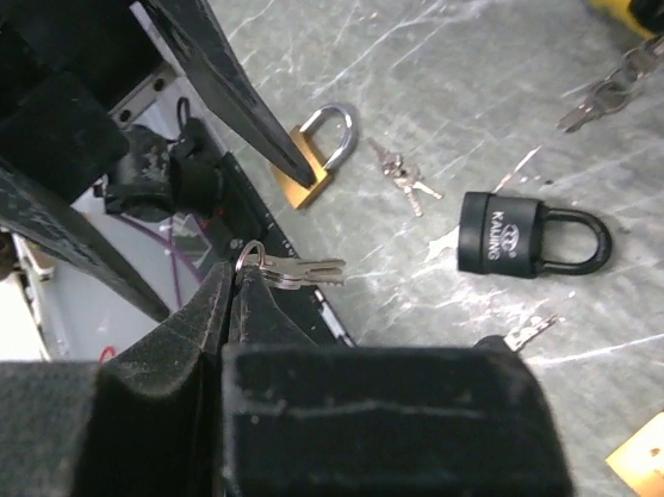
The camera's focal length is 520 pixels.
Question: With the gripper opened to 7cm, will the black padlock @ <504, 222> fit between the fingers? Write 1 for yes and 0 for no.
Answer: 1

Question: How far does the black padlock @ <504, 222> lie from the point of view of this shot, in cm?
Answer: 33.9cm

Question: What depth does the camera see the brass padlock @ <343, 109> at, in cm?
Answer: 47.2cm

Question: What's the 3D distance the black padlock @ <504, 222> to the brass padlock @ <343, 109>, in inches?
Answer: 7.3in

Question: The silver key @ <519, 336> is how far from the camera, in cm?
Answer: 35.0cm

